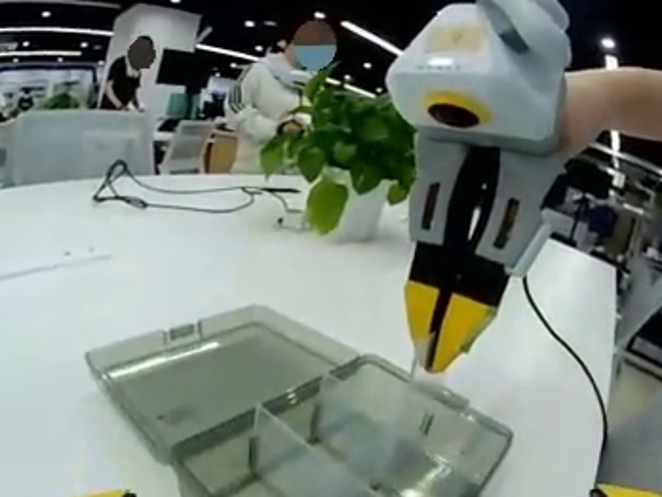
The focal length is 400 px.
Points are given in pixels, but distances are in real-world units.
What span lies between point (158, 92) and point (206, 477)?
415.8 centimetres

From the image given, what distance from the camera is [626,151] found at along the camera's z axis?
176.83 inches

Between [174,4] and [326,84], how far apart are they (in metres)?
5.269

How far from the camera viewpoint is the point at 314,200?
0.673 m

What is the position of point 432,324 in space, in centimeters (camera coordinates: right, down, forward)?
(5.3, 3.9, 20.2)

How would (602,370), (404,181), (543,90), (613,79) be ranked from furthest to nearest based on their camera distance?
1. (404,181)
2. (602,370)
3. (613,79)
4. (543,90)

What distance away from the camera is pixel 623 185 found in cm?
431.9

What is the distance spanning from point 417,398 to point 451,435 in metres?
0.033

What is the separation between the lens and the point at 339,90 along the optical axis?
726mm

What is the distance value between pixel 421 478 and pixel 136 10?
5.955 metres

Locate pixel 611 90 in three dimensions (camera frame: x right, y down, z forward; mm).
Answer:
(174, -112, 198)

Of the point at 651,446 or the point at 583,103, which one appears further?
the point at 651,446

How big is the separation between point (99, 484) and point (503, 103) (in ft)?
0.877

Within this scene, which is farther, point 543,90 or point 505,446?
point 505,446

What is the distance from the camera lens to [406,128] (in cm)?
66.1

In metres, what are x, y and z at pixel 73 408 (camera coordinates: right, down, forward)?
(-0.175, 0.097, 0.212)

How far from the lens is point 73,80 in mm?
4304

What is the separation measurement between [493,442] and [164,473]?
197mm

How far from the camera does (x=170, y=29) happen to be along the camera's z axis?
4.655m

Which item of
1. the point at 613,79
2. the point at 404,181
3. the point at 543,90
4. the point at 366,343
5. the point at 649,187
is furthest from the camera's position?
the point at 649,187

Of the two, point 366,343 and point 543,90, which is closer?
point 543,90

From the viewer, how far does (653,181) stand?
418.4cm

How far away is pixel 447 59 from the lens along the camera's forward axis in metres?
0.141
